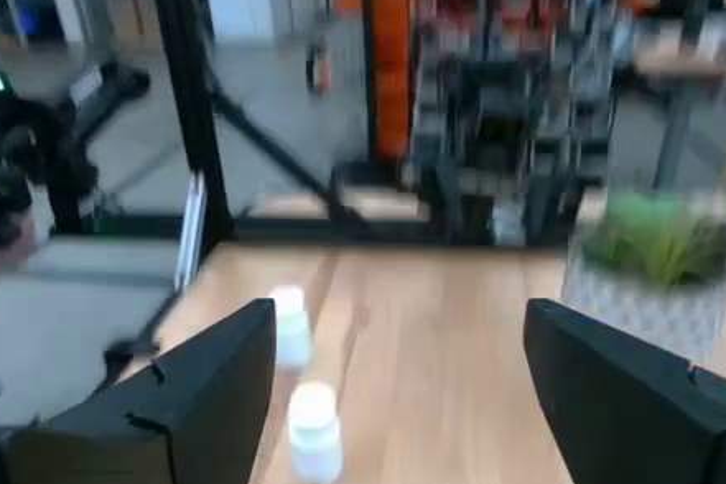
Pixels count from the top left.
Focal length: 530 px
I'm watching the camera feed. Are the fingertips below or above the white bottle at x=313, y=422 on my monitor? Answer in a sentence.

The fingertips appear above the white bottle at x=313, y=422 in the 2D image.

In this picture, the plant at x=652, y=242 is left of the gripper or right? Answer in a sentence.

It's right for the plant at x=652, y=242.

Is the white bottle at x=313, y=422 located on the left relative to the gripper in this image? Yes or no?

Yes

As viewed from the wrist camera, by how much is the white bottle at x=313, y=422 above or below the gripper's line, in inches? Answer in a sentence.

Jog 8.5 inches down.

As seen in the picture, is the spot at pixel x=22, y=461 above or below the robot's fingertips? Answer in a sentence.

The spot at pixel x=22, y=461 appears below the robot's fingertips in the picture.

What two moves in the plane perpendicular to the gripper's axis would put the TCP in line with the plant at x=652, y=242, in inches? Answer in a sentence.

It's 9.1 inches right and 4.1 inches down.

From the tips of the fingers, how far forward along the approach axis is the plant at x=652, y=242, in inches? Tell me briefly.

Around 11.6 inches forward.

